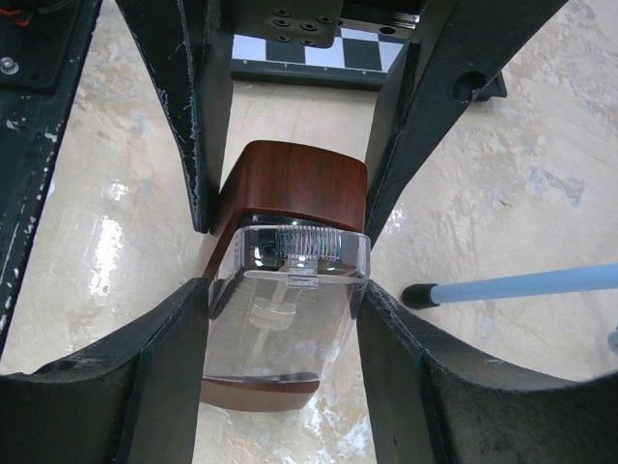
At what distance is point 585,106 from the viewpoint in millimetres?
452

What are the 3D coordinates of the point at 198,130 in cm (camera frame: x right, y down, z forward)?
(-3.4, -3.1, 12.8)

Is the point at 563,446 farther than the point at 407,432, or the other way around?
the point at 407,432

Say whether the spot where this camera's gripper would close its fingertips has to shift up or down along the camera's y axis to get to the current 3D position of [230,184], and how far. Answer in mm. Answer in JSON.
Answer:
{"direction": "up", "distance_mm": 43}

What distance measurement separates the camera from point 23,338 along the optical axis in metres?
0.265

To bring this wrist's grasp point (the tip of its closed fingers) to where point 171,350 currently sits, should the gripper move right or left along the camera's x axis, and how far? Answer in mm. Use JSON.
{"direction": "left", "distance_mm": 21}

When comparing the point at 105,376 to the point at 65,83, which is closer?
the point at 105,376

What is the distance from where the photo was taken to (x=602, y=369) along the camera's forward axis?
0.343 m

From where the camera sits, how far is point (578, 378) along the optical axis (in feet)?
1.103

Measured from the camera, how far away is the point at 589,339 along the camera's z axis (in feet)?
1.150

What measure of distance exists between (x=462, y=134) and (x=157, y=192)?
28.2cm

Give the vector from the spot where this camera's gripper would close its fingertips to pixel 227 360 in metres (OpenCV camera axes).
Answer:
(-0.020, 0.018, 0.001)

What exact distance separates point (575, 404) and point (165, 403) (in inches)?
3.00

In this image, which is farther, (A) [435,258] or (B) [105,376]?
(A) [435,258]

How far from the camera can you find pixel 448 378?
2.68 inches

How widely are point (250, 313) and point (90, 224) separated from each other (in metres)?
0.228

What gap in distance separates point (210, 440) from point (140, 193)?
0.610ft

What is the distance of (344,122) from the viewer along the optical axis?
38.3cm

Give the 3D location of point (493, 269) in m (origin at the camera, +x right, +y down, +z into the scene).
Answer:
(0.154, 0.031, 0.358)

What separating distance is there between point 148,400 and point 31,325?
9.84 inches

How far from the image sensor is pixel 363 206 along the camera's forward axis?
0.126 meters

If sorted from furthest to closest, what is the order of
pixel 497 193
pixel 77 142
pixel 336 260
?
pixel 497 193 → pixel 77 142 → pixel 336 260

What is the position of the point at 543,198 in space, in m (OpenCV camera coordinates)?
(0.215, -0.030, 0.396)

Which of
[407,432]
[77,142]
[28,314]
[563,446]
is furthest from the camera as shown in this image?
[77,142]

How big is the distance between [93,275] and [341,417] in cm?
20.1

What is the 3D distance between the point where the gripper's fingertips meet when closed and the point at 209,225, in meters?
0.043

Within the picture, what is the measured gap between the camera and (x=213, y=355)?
0.485 feet
